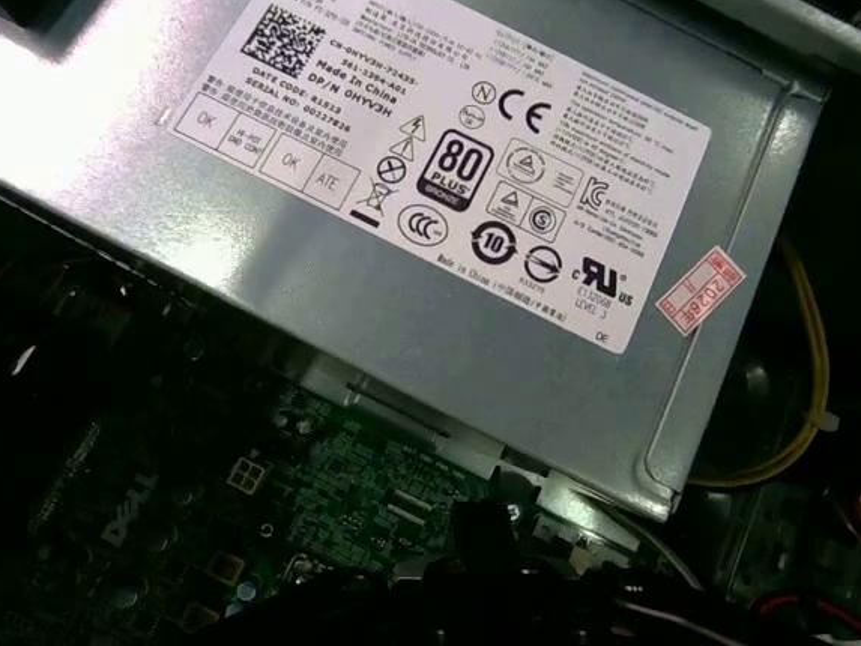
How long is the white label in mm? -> 78 mm
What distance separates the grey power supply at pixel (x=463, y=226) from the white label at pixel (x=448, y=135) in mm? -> 15 mm
